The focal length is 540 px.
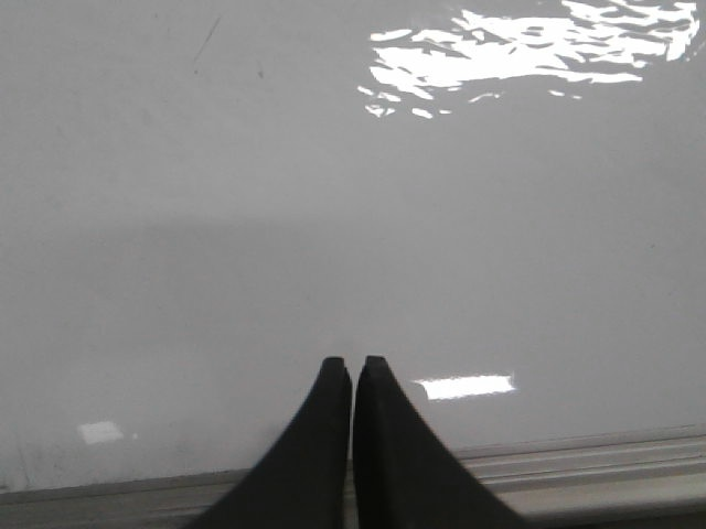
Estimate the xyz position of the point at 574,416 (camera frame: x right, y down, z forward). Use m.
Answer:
(0.060, 0.048, 0.150)

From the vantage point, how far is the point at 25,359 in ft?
0.530

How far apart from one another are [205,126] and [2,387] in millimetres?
98

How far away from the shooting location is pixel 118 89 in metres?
0.171

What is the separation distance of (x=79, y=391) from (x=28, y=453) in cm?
2.2

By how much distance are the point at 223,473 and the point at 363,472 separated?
0.074 metres

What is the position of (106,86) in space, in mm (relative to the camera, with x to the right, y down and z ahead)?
(-77, -49, 172)

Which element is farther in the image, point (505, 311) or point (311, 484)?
point (505, 311)

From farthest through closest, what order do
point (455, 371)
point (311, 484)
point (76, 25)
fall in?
point (76, 25), point (455, 371), point (311, 484)

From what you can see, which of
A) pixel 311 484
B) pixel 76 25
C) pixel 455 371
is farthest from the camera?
pixel 76 25

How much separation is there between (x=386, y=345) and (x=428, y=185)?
0.159 feet

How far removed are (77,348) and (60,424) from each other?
2.2cm

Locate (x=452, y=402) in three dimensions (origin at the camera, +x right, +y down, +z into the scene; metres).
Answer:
(0.028, 0.045, 0.153)

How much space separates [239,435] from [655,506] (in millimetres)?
112

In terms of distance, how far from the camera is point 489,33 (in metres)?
0.166

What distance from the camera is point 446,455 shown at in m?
0.078

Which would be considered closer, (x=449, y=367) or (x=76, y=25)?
(x=449, y=367)

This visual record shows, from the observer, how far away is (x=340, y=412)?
0.291ft

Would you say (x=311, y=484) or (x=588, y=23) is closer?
(x=311, y=484)

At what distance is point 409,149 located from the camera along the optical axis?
16.3 cm

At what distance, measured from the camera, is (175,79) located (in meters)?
0.171

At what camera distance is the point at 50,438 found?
159mm

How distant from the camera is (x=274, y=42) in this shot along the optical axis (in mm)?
170
